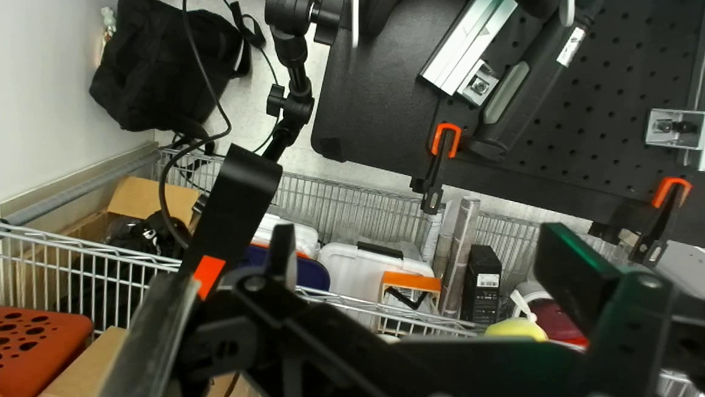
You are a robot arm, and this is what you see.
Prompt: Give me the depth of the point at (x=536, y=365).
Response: 9.0 cm

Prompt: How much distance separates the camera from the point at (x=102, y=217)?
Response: 108.7 cm

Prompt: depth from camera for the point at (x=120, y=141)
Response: 118.1 cm

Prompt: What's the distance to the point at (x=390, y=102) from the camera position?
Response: 54.0 cm

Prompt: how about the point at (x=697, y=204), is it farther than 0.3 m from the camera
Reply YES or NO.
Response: YES

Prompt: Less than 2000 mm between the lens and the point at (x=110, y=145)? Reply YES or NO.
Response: YES

